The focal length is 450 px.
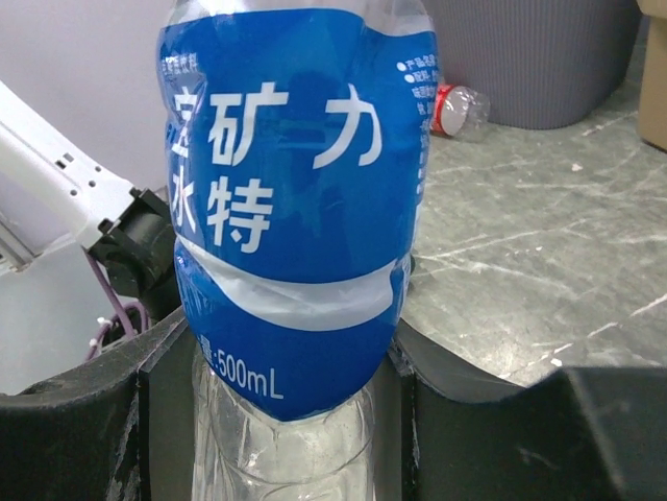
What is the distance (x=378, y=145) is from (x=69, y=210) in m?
0.395

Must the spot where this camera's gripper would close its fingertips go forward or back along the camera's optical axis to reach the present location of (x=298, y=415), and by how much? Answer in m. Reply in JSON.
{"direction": "back", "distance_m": 0.056}

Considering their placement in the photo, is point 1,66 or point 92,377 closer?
point 92,377

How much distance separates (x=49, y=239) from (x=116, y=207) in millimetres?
401

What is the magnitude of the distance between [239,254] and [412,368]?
0.038 m

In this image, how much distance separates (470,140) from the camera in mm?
616

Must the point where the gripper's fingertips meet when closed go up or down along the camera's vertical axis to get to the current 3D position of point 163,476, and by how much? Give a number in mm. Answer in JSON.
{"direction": "down", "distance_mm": 28}

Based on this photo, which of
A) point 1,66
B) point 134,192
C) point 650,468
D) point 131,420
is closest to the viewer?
point 650,468

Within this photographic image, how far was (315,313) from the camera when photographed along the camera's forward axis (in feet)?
0.267

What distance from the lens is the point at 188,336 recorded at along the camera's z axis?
107mm

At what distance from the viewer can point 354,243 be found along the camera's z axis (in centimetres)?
8.0

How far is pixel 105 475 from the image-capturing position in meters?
0.064

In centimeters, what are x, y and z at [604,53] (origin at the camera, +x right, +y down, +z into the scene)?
(31.5, -22.9, 54.0)

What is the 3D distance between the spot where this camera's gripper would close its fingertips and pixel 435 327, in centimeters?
30.1

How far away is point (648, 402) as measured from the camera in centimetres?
3.4

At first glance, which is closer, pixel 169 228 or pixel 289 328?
pixel 289 328

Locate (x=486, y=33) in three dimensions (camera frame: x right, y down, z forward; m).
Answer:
(0.180, -0.256, 0.543)

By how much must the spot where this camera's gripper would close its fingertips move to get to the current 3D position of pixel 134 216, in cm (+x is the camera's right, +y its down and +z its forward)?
(-17.3, -5.0, 26.6)

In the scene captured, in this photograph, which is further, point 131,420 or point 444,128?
point 444,128

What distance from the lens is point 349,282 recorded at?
0.082 meters

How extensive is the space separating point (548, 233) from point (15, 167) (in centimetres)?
50.3

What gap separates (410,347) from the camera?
0.319 feet

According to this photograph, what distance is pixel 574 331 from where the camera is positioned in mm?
388

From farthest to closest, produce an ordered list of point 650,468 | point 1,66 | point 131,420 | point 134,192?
point 1,66 → point 134,192 → point 131,420 → point 650,468

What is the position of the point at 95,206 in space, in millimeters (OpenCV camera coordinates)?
(-214, -40, 392)
